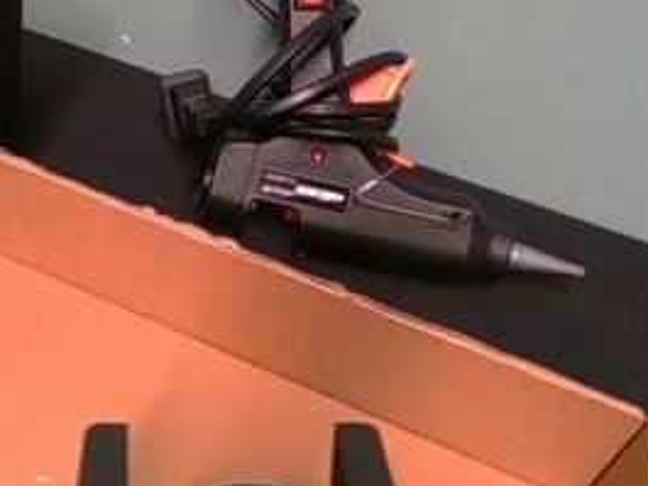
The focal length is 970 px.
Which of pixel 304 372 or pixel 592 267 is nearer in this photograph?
pixel 304 372

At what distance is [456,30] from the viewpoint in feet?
1.084

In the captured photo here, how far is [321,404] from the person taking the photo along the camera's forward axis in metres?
0.279

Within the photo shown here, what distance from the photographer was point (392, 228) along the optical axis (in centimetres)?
31.2

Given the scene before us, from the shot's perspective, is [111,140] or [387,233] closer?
[387,233]

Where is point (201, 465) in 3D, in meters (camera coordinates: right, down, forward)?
(-0.032, 0.058, 0.255)

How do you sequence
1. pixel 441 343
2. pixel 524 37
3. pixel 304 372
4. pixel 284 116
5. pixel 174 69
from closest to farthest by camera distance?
pixel 441 343, pixel 304 372, pixel 284 116, pixel 524 37, pixel 174 69

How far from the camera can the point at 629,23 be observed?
1.020 ft

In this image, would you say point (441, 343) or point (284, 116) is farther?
point (284, 116)

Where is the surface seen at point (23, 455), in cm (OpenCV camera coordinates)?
(-7.7, 5.5, 24.4)

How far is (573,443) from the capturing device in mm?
262

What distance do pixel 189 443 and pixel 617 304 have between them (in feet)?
0.519

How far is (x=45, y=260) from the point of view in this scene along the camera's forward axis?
0.286 meters

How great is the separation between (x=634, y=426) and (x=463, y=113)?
13.7cm

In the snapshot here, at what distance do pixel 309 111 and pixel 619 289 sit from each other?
0.126 metres

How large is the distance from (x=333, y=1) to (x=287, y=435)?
5.37 inches

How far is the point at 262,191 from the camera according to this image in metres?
0.307

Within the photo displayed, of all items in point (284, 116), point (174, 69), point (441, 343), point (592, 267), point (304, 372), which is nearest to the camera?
point (441, 343)

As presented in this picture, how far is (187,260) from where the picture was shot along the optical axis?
10.55 inches

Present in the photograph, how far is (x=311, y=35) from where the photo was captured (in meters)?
0.299

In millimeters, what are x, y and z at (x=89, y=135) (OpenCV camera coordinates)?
(-87, -40, 347)

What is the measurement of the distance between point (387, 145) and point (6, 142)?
120 millimetres

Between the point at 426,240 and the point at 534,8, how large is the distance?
8.3 cm
